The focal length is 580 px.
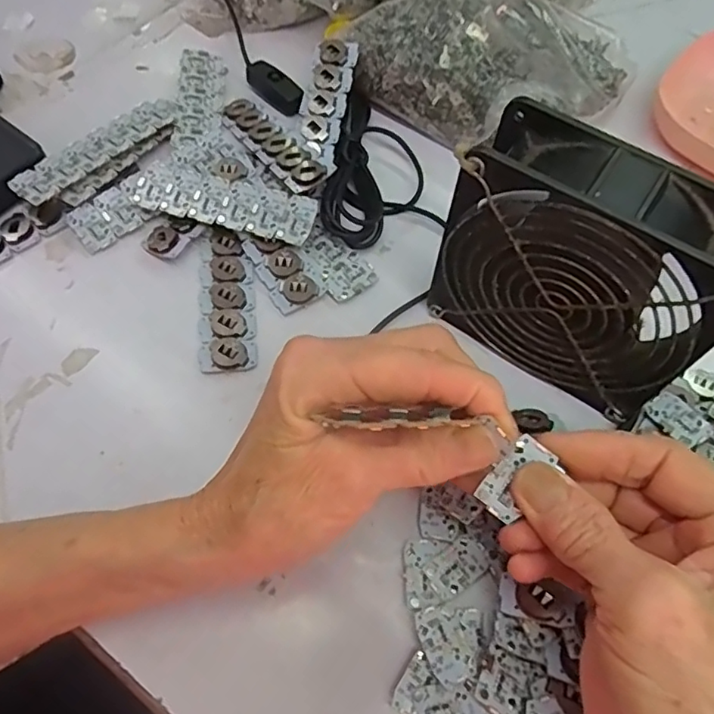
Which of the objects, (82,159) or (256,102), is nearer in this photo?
(82,159)

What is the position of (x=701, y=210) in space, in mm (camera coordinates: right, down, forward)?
(130, -55, 218)

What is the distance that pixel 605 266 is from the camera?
22.1 cm

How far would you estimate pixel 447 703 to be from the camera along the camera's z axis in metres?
0.229

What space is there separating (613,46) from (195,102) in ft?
0.928

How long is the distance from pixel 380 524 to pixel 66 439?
6.28 inches

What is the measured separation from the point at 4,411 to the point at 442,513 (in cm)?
22.2

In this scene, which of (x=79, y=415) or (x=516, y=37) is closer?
(x=79, y=415)

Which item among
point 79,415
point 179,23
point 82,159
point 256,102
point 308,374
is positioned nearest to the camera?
point 308,374

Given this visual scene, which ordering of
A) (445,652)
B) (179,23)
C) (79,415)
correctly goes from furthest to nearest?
(179,23)
(79,415)
(445,652)

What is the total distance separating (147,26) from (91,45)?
1.75 inches

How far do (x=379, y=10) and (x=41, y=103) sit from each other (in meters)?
0.238

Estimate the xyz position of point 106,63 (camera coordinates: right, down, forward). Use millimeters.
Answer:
(-182, -212, 417)

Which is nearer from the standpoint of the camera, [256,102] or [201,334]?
[201,334]

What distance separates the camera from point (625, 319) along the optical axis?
0.774 feet

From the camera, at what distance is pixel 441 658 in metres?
0.234

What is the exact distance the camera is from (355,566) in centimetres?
26.0

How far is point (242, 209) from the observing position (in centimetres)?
32.9

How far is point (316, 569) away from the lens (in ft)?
0.850

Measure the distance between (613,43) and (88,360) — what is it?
1.273 feet

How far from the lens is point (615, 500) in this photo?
0.681 feet

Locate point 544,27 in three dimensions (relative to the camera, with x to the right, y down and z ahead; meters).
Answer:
(0.120, -0.211, 0.369)

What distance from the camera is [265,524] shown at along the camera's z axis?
18.7 centimetres
